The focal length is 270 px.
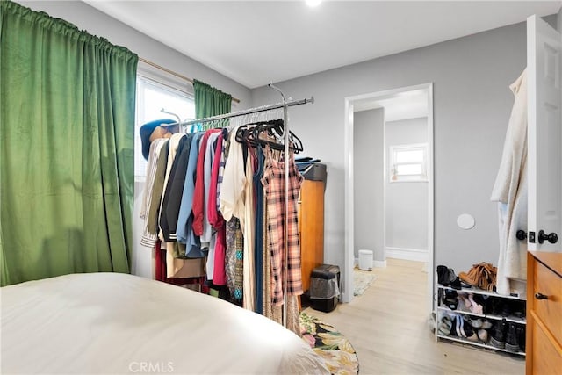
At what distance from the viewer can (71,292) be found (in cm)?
126

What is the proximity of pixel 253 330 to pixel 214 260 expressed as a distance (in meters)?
0.78

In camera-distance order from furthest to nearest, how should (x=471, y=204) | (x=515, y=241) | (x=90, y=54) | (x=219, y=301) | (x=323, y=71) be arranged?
(x=323, y=71) → (x=471, y=204) → (x=90, y=54) → (x=515, y=241) → (x=219, y=301)

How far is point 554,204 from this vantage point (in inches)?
56.6

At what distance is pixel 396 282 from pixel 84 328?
3.67 metres

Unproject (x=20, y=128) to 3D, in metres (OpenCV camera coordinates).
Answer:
(-1.56, -0.35, 1.61)

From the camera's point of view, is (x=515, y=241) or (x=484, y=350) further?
(x=484, y=350)

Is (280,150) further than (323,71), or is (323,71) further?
(323,71)

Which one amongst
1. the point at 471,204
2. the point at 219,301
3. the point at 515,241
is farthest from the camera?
the point at 471,204

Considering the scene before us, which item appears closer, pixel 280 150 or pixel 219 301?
pixel 219 301

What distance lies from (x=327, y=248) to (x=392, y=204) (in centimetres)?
272

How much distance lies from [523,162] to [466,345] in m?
1.52

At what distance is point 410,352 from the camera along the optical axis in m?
2.01

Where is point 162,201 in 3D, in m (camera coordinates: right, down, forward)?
(-0.76, 0.09, 1.74)

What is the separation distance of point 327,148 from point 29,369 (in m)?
2.85

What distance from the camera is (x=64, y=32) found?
1.79 metres

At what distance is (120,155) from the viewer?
2.06 m

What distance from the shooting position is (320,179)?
3053 millimetres

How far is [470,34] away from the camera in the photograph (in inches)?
94.0

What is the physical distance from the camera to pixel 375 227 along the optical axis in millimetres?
4637

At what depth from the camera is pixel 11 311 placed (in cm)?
109

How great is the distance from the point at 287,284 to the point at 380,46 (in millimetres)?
2348

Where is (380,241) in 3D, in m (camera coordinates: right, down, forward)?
(1.69, 0.92, 4.56)
